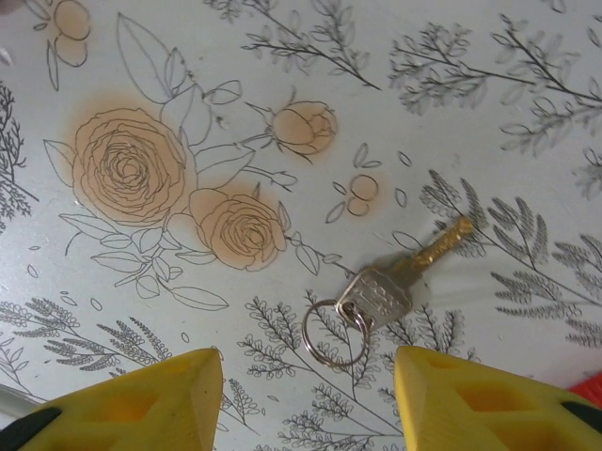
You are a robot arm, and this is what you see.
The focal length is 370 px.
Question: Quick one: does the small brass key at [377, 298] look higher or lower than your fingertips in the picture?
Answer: In the picture, the small brass key at [377, 298] appears higher than the fingertips.

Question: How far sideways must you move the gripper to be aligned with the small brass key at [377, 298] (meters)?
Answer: 0.024 m to the right, approximately.

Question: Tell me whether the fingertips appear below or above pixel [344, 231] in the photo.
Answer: The fingertips appear below pixel [344, 231] in the photo.

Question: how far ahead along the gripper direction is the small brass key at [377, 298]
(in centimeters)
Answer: The small brass key at [377, 298] is 3.3 cm ahead.

